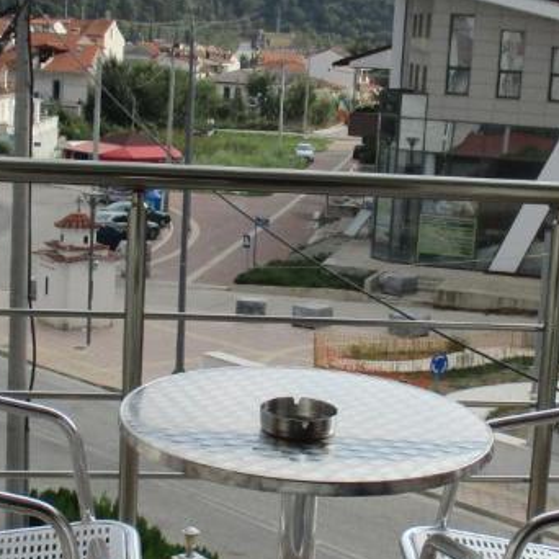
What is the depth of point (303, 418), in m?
1.891
